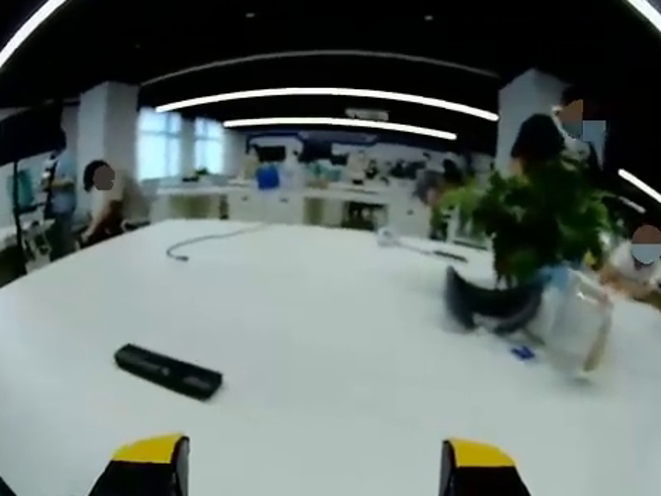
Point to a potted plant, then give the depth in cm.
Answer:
[536,221], 40.4 cm

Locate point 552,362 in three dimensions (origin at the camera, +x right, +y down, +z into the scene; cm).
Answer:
(34.9, 15.7, 34.7)

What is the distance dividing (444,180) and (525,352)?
9.629ft

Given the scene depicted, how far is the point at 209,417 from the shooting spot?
234mm

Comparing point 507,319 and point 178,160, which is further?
point 178,160

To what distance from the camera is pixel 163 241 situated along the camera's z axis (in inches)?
32.98

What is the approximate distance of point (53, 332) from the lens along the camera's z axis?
31.0cm

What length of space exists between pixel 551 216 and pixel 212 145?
4.950 meters

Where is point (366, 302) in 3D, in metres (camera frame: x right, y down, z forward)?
(0.064, 0.096, 0.524)

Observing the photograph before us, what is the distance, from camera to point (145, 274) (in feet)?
1.868

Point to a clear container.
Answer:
(576, 330)

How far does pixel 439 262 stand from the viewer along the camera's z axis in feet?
2.715

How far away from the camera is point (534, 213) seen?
40.4cm

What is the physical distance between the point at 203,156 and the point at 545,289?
4919 millimetres

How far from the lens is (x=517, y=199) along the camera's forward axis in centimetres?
45.5

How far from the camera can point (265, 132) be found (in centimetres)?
466.3

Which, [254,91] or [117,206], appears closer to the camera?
[117,206]

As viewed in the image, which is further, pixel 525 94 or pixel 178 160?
pixel 178 160

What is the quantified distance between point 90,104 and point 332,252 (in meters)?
3.756
